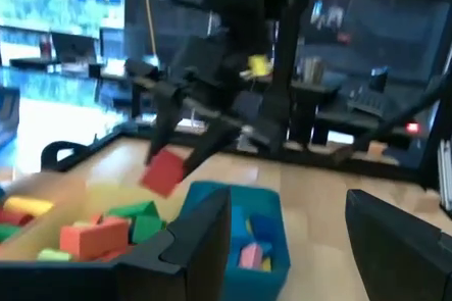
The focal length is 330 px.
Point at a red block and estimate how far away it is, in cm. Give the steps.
Position in the image: (160, 180)
Opposite edges: (154, 191), (175, 154)
Size in pixels = sqrt((175 - 154)^2 + (191 - 154)^2) = 43 px
True size ≈ 4.1 cm
Depth = focal length * true size / size in pixels = 330 * 4.1 / 43 = 31.5 cm
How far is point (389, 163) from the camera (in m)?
0.824
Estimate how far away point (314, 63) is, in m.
1.131
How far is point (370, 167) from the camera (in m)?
0.777
